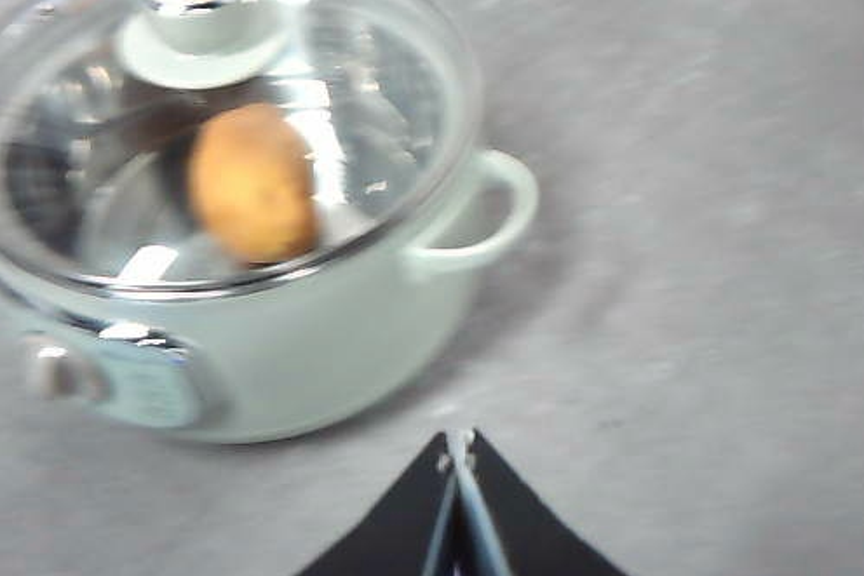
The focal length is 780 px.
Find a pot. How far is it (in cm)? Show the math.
Location: (288, 328)
Edges: (0, 302), (470, 67)
Span in the image = √((470 - 0)² + (302 - 67)²) = 525 px
Real span ≈ 23.0 cm
Distance from the camera = focal length × real span / span in the image = 780 × 23.0 / 525 = 34.2 cm
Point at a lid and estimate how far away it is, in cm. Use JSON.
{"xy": [357, 75], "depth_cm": 44.1}
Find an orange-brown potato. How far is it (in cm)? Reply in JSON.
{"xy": [255, 183], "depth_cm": 38.4}
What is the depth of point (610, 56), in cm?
61.0
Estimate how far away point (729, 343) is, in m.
0.446
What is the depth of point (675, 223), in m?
0.502
